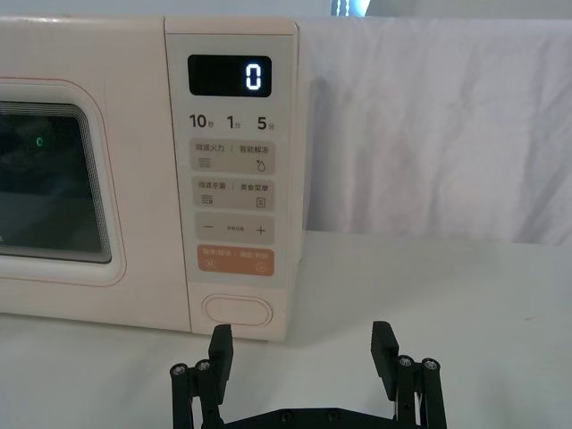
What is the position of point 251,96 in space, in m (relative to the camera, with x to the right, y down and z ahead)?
(-0.021, -0.076, 0.223)

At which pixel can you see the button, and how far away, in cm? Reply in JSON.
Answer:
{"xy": [237, 310], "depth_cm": 28.6}

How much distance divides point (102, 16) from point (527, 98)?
1.823 feet

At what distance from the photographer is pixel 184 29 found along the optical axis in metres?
0.21

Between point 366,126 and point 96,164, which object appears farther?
point 366,126

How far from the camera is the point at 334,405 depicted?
256 millimetres

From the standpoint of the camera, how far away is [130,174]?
25.2 centimetres

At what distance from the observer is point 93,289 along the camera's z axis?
29.6 cm

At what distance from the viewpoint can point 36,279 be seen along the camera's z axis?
30.1 centimetres

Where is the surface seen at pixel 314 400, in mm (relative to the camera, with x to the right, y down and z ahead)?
(21, 136, 258)

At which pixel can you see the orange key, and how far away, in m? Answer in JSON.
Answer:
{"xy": [237, 261], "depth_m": 0.268}

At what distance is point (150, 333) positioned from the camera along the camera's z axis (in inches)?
12.39

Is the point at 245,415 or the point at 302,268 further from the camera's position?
the point at 302,268

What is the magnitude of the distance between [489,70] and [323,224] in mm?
340

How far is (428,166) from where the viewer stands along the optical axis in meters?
0.56

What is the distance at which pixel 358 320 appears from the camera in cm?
34.3

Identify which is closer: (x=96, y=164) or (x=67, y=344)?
(x=96, y=164)

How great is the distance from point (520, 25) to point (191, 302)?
1.834 feet

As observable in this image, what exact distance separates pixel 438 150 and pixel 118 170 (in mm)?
475
